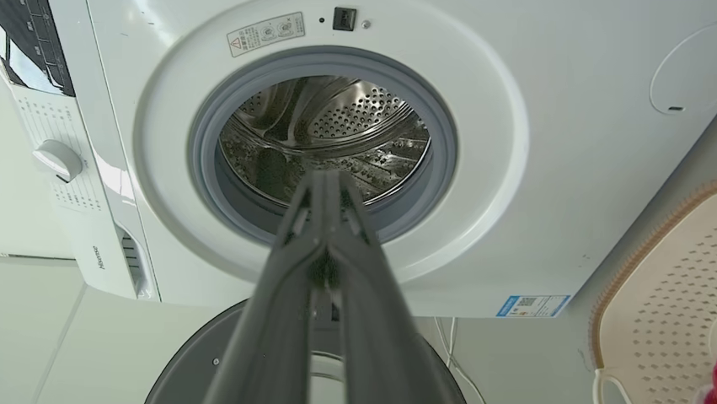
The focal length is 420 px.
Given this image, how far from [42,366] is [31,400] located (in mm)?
90

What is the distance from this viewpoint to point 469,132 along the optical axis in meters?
0.512

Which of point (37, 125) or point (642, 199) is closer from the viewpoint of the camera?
point (37, 125)

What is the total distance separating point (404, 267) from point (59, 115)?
20.68 inches

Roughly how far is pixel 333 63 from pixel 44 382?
1170 millimetres

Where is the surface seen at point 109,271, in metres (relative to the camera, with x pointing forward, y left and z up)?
(0.623, 0.387, -0.108)

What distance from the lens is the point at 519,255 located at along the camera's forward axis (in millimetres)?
667

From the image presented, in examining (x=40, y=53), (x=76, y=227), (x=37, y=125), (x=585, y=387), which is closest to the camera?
(x=40, y=53)

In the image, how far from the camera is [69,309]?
1188 millimetres

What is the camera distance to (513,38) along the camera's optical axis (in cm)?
41.3

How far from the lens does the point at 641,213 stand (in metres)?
0.643

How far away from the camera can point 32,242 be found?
50.49 inches

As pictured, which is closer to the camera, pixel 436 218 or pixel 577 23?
pixel 577 23

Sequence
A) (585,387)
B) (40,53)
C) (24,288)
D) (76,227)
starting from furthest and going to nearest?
(24,288), (585,387), (76,227), (40,53)

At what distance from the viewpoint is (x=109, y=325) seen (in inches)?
45.94

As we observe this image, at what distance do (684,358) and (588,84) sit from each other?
0.346 metres

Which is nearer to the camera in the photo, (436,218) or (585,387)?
(436,218)

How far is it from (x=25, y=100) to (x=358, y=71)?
377 mm

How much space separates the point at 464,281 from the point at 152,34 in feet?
1.872

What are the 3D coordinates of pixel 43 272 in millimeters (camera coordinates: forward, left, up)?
(1268, 1017, -230)

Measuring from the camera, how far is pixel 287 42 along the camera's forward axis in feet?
1.352

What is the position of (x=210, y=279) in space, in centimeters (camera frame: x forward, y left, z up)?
(65.1, 23.5, -12.2)

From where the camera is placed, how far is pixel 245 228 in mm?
607
